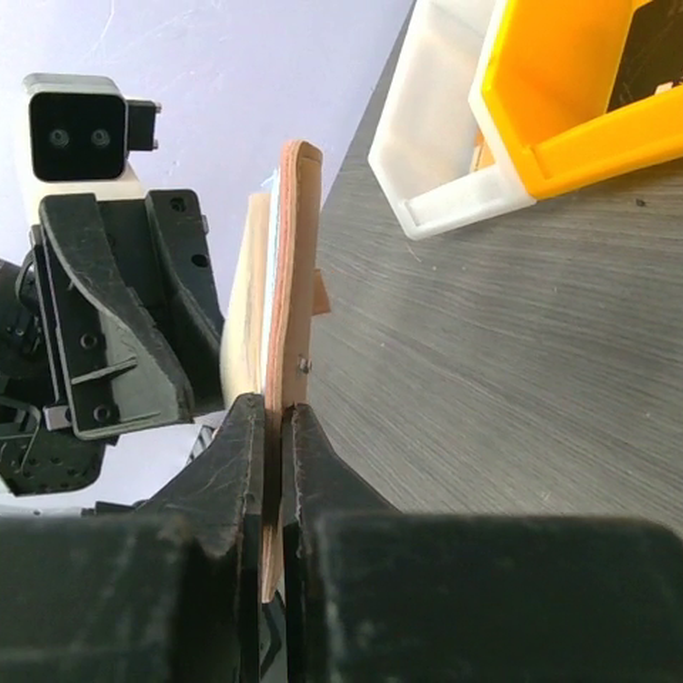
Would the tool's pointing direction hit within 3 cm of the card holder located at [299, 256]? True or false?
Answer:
false
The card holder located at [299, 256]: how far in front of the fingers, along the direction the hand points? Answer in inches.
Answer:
around 0.4 in
